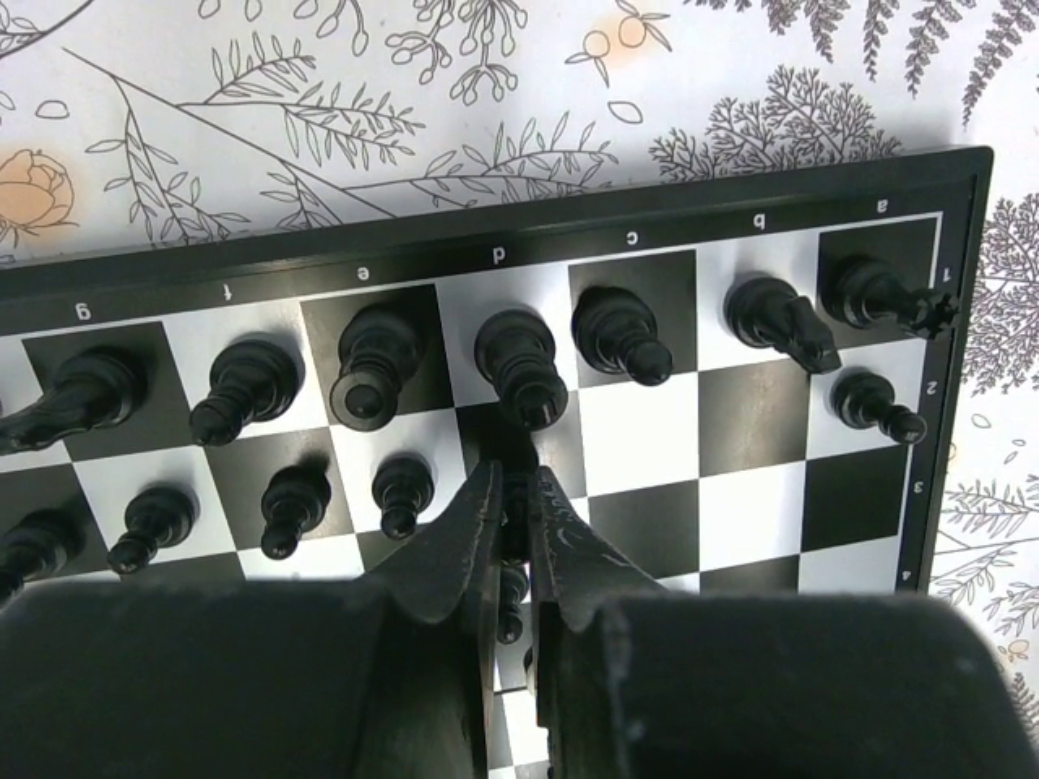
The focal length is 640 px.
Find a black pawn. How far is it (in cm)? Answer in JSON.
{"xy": [159, 515], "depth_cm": 15.3}
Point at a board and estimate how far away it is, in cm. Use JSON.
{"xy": [723, 474], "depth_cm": 17.6}
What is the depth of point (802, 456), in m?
0.177
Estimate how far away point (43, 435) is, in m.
0.123
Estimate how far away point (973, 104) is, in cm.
16.5
